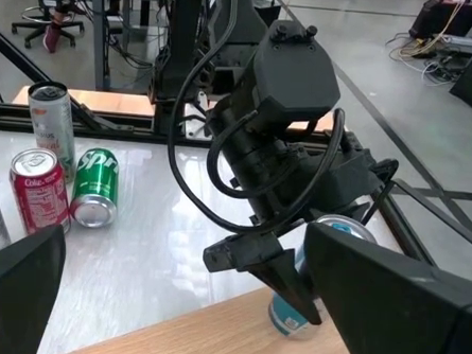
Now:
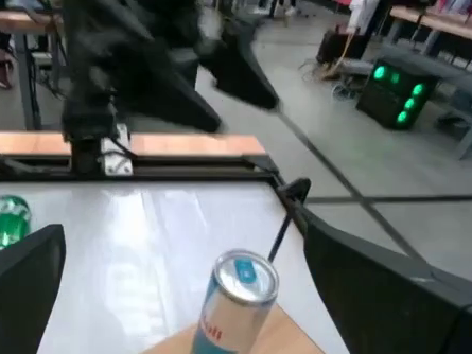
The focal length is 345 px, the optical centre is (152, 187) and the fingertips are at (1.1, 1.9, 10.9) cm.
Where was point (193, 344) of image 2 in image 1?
[272, 302]
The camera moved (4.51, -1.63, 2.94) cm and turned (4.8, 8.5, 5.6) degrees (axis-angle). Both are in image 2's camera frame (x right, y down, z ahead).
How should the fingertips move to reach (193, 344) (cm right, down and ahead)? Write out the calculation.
Same point in image 1: (272, 302)
Lens distortion: small
Corrected for the turn = (272, 302) rotated by (-4.8, -8.5, -5.6) degrees = (232, 320)
Disparity in x = 232 - 193 = 39 px
Pixels from centre = 232 - 152 = 80 px
Depth = (focal length * move right - pixels from centre * move ahead) / disparity = (345 * 4.51 - 80 * 2.94) / 39 = (1555.95 - 235.2) / 39 = 1320.75 / 39 = 33.9 cm
Right of the camera = (x - centre x) * depth / focal length = (193 - 152) * 33.9 / 345 = 4.0 cm
Down from the camera = (y - centre y) * depth / focal length = (344 - 187) * 33.9 / 345 = 15.4 cm
From the fingertips = (right, down, depth) - fingertips = (4.0, 15.4, 33.9) - (1.1, 1.9, 10.9) = (2.9, 13.5, 23.0) cm
Between the fingers? no
